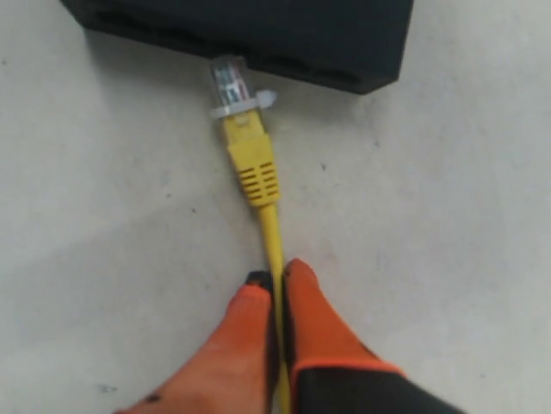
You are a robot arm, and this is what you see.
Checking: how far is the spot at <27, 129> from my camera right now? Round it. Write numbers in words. twelve centimetres
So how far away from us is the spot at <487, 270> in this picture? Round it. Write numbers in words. fourteen centimetres
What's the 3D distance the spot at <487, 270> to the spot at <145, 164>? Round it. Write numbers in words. twelve centimetres
